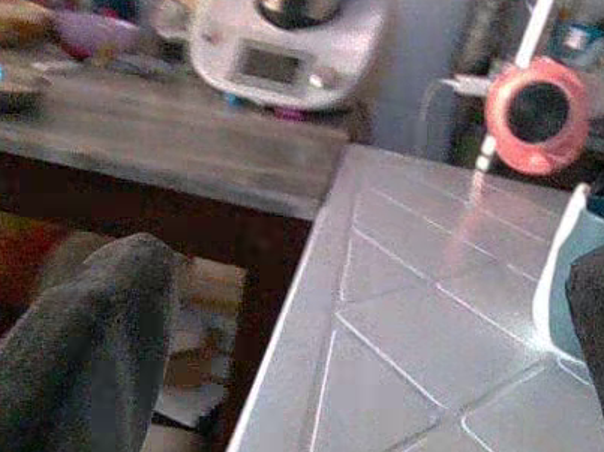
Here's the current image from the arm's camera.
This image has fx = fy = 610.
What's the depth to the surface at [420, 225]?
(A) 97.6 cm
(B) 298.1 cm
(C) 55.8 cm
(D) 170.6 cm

C

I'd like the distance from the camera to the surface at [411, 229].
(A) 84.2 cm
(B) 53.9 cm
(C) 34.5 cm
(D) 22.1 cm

B

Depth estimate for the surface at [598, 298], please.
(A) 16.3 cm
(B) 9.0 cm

B

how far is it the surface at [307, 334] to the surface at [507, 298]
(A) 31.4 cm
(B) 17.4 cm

B

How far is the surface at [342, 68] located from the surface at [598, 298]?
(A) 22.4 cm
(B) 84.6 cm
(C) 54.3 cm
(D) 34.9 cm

B

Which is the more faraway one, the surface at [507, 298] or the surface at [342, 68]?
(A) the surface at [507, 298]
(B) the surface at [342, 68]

B

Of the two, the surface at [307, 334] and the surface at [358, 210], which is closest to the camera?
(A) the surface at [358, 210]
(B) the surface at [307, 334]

B

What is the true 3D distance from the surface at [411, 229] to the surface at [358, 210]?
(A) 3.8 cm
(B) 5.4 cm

B

